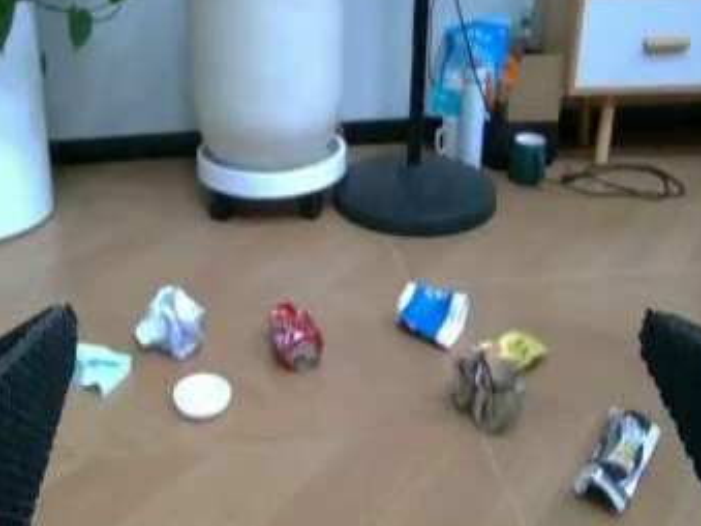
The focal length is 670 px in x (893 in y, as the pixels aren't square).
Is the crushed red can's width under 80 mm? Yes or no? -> No.
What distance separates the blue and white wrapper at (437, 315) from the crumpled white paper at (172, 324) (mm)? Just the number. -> 472
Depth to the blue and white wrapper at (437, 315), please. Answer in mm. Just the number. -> 1201
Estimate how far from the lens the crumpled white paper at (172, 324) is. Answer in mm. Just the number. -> 1168
